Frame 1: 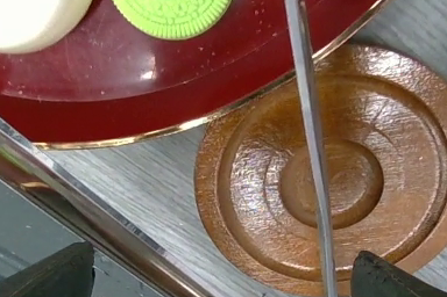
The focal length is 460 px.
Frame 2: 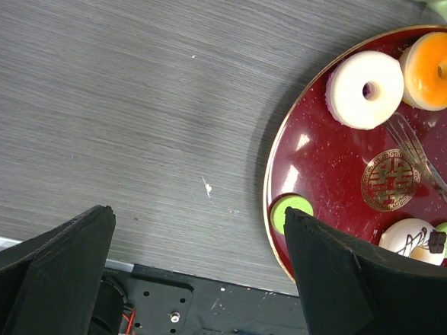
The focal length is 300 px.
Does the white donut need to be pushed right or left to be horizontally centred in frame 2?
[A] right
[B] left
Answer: B
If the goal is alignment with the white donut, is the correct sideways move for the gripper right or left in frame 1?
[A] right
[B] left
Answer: B
